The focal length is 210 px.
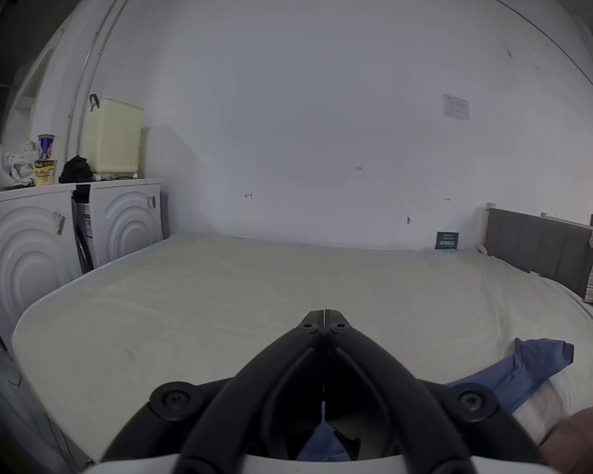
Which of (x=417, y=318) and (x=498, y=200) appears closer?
(x=417, y=318)

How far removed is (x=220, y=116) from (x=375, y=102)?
3.467 ft

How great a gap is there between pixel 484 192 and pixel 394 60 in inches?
46.54

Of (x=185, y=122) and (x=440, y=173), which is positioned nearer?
(x=440, y=173)

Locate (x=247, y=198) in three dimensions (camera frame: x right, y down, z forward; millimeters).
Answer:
(-302, -232, 1281)

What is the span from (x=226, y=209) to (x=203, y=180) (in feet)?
0.87

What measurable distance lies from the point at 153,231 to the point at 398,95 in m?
1.98

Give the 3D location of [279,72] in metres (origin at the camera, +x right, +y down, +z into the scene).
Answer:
(-0.148, -1.134, 1.196)

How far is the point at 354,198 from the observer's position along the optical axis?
120.4 cm

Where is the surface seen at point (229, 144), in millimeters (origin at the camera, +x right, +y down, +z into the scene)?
(-452, -595, 1273)

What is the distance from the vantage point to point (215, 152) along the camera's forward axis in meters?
1.29

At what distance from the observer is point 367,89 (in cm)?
113.9

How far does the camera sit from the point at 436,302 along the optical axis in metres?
0.54

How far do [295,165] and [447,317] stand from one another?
3.600 ft

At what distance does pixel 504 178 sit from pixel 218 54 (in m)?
2.46

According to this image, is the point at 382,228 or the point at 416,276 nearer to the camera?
the point at 416,276

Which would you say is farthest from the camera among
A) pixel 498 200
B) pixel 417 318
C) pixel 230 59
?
pixel 230 59

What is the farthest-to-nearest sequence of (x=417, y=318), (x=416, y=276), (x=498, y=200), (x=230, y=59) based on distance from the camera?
(x=230, y=59)
(x=498, y=200)
(x=416, y=276)
(x=417, y=318)

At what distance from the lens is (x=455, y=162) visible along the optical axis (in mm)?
1099

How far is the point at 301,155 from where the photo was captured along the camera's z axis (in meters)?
1.22

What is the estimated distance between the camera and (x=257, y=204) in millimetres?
1276

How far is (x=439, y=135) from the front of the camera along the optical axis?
1.10 m

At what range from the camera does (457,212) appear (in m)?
1.12
